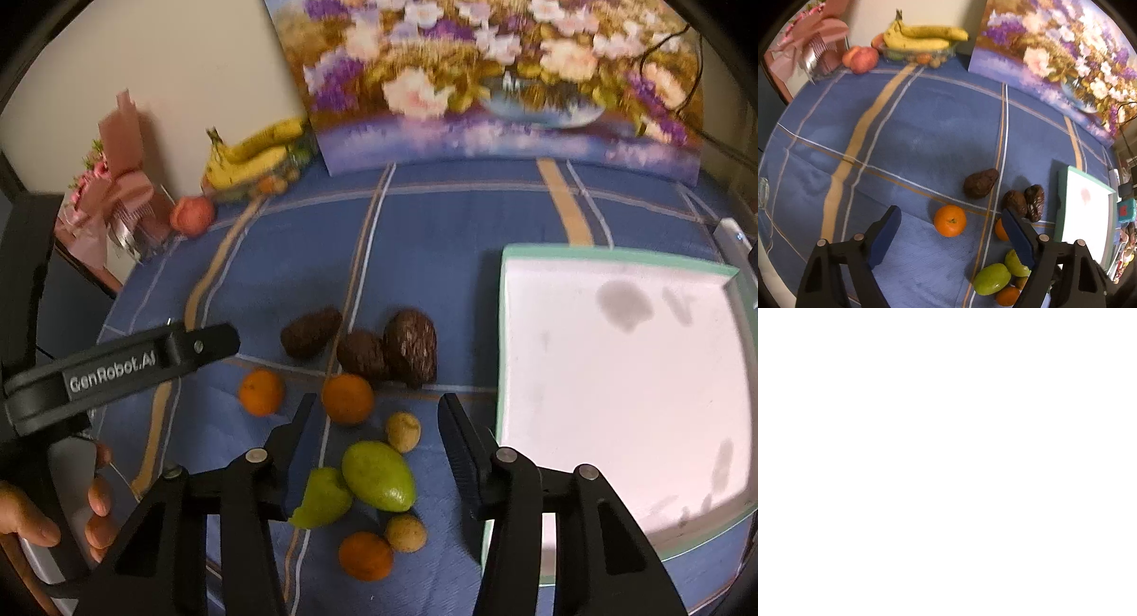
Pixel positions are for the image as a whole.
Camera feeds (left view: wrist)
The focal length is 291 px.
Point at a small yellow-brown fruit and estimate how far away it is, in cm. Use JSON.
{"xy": [403, 431], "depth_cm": 17.5}
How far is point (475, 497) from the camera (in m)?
0.07
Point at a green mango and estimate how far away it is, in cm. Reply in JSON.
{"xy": [379, 475], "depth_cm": 15.1}
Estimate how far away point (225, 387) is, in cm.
25.3
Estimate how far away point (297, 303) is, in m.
0.28
